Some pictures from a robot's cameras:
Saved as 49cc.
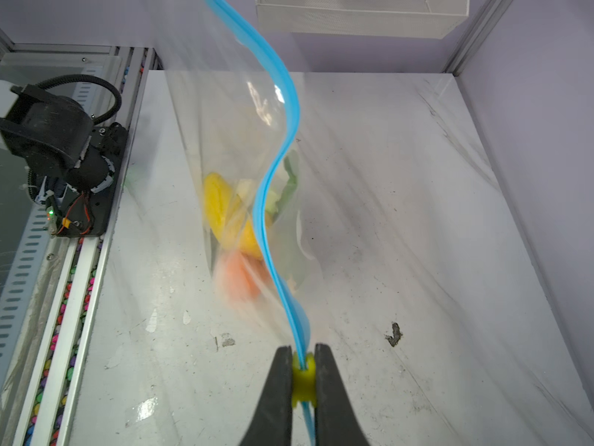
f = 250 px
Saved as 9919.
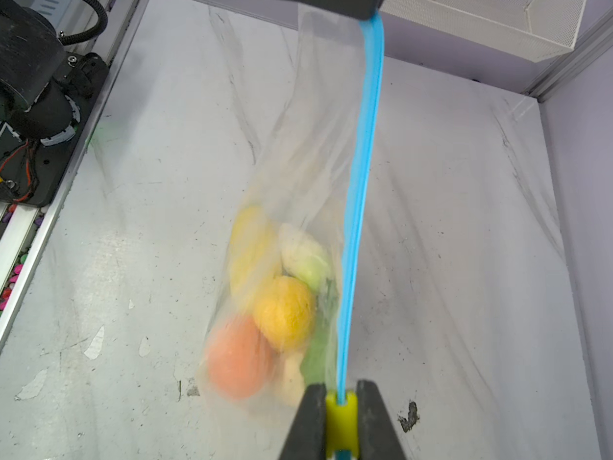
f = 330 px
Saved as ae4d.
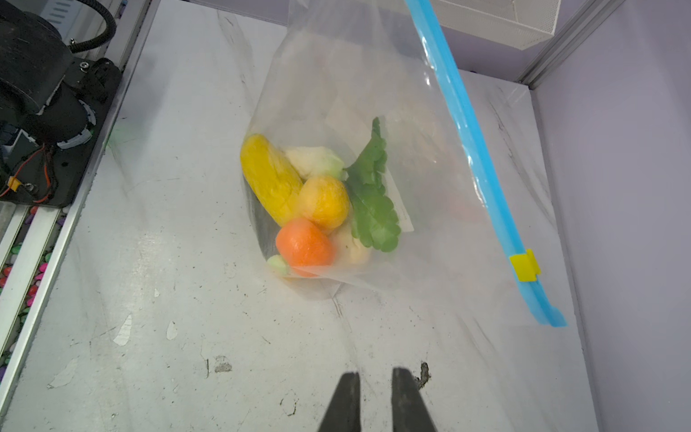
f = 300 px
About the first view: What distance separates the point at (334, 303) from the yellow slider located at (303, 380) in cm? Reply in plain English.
Taking depth into account, the point at (334, 303) and the yellow slider located at (303, 380) are 31.5 centimeters apart.
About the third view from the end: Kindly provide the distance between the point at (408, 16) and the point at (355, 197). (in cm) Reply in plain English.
Straight-line distance, the point at (408, 16) to the point at (355, 197): 27.2 centimeters.
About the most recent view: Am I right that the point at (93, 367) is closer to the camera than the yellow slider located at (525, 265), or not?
No
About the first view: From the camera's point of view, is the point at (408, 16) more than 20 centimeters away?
Yes
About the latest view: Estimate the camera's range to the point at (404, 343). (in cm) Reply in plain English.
The distance from the camera to the point at (404, 343) is 40.3 centimeters.
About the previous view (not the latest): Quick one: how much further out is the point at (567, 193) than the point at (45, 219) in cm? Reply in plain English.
The range offset of the point at (567, 193) beyond the point at (45, 219) is 14.2 centimeters.
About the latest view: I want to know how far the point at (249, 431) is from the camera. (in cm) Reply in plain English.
The camera sees the point at (249, 431) at a depth of 34.6 centimeters.
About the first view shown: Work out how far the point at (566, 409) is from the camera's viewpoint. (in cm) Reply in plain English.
Along the camera's viewing axis, the point at (566, 409) is 35.7 centimeters out.
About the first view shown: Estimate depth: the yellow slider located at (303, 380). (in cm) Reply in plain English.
Relative to the camera, the yellow slider located at (303, 380) sits at a depth of 8.5 centimeters.
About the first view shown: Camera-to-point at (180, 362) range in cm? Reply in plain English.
The distance between the lens and the point at (180, 362) is 34.8 centimeters.
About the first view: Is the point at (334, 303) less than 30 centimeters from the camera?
No
